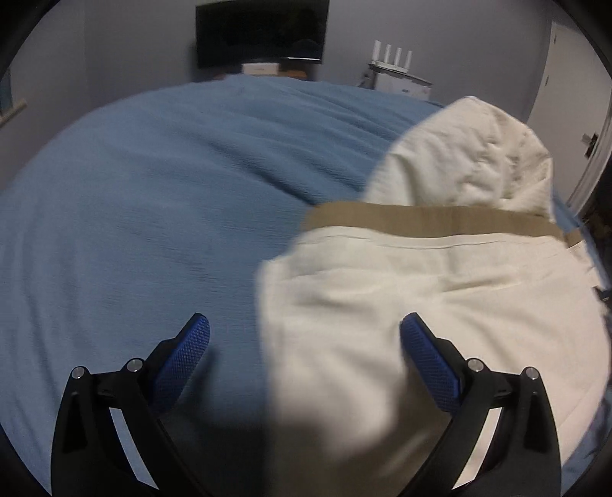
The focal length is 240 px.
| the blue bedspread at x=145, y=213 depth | 16 cm |
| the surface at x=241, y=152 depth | 22 cm |
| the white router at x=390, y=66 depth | 93 cm |
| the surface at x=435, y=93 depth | 105 cm |
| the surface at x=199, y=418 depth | 9 cm |
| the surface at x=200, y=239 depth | 15 cm |
